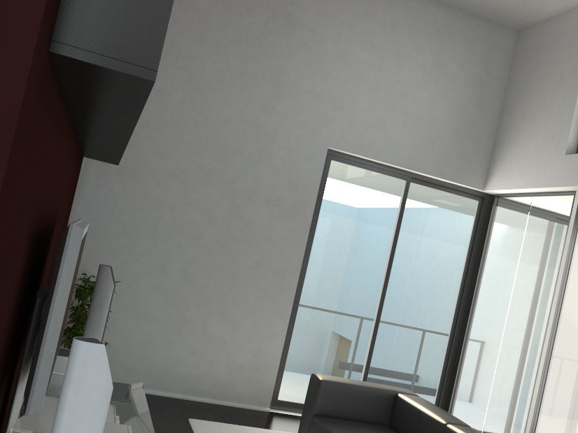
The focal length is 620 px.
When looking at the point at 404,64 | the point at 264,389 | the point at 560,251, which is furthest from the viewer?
the point at 404,64

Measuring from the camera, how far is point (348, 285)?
645 centimetres

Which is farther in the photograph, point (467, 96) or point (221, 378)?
point (467, 96)

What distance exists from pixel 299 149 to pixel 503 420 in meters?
3.26

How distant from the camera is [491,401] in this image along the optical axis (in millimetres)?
6105

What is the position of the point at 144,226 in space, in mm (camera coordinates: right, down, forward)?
(-1342, 91, 5735)

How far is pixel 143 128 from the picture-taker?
5.72m

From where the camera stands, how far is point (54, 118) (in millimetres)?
2347

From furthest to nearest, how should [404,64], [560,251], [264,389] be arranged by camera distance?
[404,64], [264,389], [560,251]

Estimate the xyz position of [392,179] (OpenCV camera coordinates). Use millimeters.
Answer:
(1096, -391, 6586)

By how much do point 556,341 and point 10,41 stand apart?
5.23 meters

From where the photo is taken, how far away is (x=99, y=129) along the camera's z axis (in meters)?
3.20

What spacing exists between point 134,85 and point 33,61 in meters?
0.45

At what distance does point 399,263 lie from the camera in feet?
21.8

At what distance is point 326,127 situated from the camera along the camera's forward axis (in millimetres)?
6254

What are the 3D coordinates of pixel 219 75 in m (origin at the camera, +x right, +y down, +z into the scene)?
(-0.66, -1.34, 5.93)

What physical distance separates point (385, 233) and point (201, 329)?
7.10 feet

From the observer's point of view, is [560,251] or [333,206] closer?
[560,251]

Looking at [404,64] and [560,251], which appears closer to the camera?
[560,251]

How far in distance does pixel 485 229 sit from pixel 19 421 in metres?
5.21

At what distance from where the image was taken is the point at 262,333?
6077 mm

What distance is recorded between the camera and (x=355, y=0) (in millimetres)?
6329

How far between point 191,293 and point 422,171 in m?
2.72
